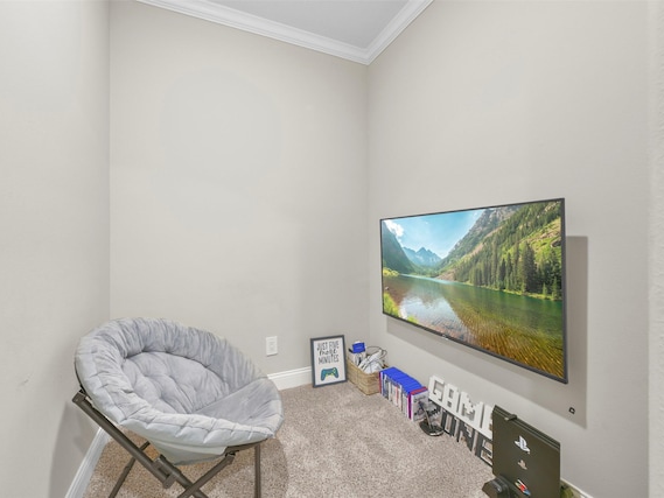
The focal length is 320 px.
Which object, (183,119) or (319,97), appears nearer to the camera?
(183,119)

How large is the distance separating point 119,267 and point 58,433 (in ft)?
3.25

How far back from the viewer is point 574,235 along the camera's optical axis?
1.34m

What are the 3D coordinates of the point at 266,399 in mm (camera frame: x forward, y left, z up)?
(1512, 306, -705)

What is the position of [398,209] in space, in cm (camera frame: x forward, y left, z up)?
(238, -49, 29)

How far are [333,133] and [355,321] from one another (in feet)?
5.09

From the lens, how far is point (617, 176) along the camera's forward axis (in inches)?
47.3

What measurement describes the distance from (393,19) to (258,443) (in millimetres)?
2684

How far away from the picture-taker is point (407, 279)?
2.16 metres

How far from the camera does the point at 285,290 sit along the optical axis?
2.44 m

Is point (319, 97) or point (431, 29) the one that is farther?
point (319, 97)

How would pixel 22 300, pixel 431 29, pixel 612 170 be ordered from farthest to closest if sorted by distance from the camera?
pixel 431 29
pixel 612 170
pixel 22 300

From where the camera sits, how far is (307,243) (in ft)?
8.25

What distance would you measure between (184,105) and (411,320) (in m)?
2.07

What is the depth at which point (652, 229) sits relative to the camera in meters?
0.36

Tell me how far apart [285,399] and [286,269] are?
2.99ft

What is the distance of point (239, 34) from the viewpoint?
7.57 feet

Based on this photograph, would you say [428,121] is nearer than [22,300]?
No

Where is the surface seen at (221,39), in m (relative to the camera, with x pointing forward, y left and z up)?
(2.26, 0.77, 1.47)

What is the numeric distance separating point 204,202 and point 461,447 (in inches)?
84.1

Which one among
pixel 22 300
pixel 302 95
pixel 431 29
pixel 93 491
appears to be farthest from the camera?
pixel 302 95

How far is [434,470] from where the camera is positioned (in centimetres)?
156

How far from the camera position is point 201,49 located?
2203 millimetres
